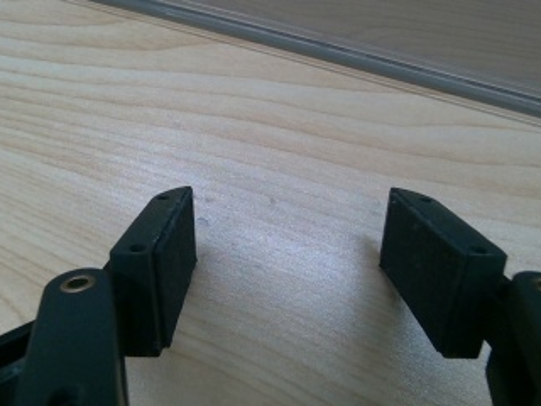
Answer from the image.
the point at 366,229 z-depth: 11.6 centimetres
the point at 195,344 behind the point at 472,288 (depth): 2.9 centimetres
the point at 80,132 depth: 13.1 centimetres
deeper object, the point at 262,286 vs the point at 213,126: the point at 213,126
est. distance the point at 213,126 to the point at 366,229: 6.5 centimetres
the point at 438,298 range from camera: 7.5 centimetres
